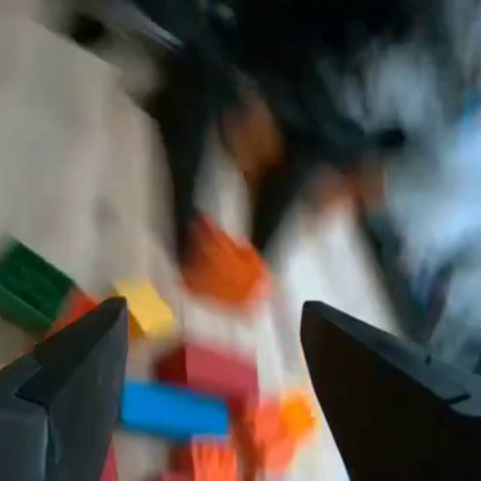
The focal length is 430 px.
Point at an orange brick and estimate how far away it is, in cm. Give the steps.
Position in the image: (206, 460)
Edge pixels: (175, 459), (237, 459)
Size in the image = 237 - 175 = 62 px
Real size ≈ 3.7 cm
Distance from the camera = focal length × real size / size in the image = 430 × 3.7 / 62 = 25.7 cm
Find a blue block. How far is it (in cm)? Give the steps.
Position in the image: (167, 412)
Edge pixels: (171, 439), (180, 388)
Size in the image = √((180 - 171)² + (439 - 388)²) = 52 px
Real size ≈ 2.8 cm
Distance from the camera = focal length × real size / size in the image = 430 × 2.8 / 52 = 23.2 cm
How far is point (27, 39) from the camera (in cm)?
37.1
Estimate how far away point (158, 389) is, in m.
0.248
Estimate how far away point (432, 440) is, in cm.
6.1
